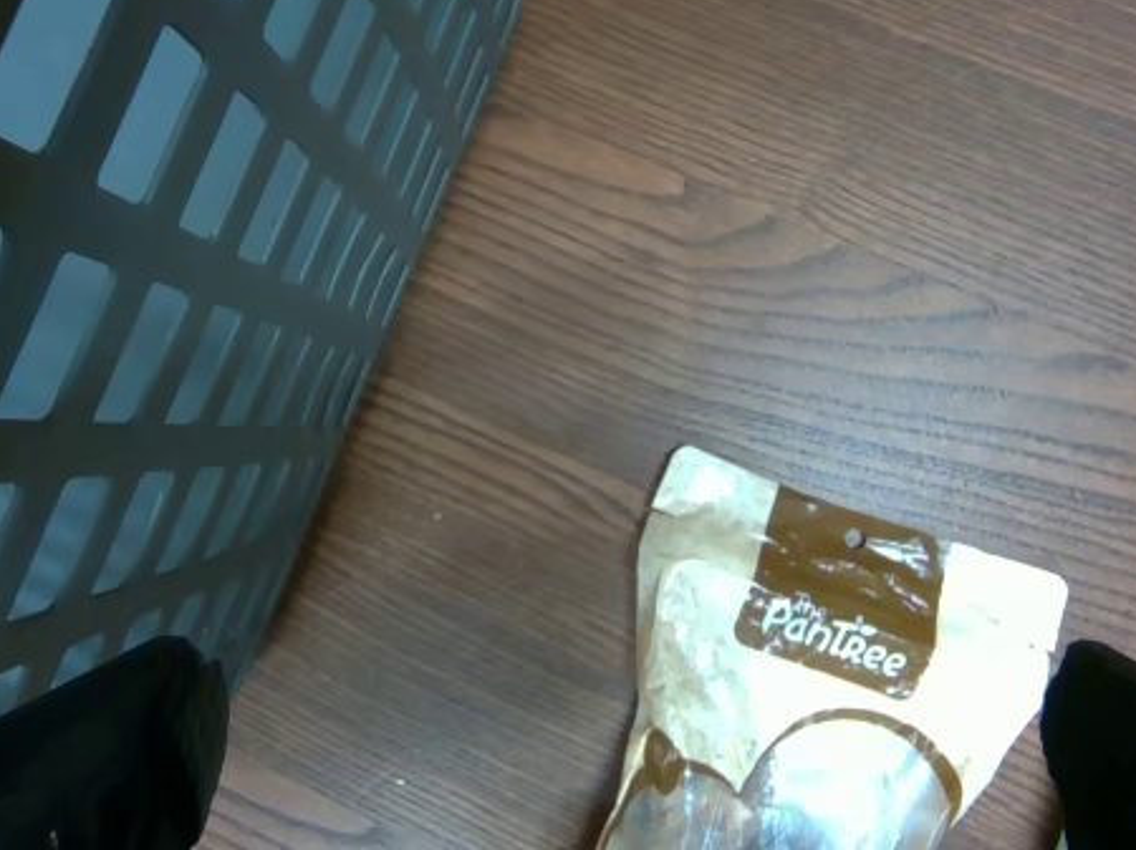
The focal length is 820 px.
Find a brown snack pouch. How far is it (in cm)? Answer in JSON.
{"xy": [846, 639], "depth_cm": 29.9}
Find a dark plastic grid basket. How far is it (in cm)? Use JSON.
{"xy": [130, 155], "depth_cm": 13.1}
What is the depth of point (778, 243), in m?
0.329
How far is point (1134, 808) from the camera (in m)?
0.079
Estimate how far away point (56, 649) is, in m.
0.163
